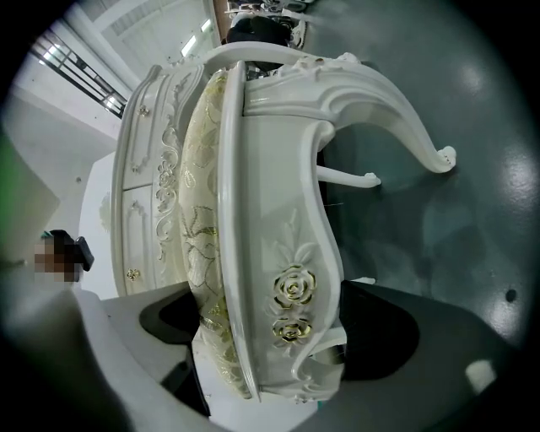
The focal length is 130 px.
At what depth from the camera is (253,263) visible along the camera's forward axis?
0.079 m

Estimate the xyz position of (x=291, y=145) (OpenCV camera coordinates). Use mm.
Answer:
(15, -52, 82)

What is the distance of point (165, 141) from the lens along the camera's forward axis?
0.208 metres

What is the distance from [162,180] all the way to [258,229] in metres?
0.270

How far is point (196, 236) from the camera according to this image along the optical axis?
0.070 meters

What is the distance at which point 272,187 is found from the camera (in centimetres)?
8.0

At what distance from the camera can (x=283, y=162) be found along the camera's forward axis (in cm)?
8.1

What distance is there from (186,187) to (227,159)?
3.2cm

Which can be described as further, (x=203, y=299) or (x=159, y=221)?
(x=159, y=221)

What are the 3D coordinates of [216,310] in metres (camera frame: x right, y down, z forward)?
(-0.037, 0.062, 0.071)

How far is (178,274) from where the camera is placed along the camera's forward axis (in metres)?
0.217

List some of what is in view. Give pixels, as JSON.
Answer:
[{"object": "curved stool leg", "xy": [404, 126]}]

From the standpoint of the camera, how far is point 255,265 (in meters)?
0.079

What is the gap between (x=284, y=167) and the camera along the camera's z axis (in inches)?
3.21

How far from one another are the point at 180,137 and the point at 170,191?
12.5 cm

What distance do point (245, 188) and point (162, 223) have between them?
9.72 inches

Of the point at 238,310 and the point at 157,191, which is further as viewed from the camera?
the point at 157,191
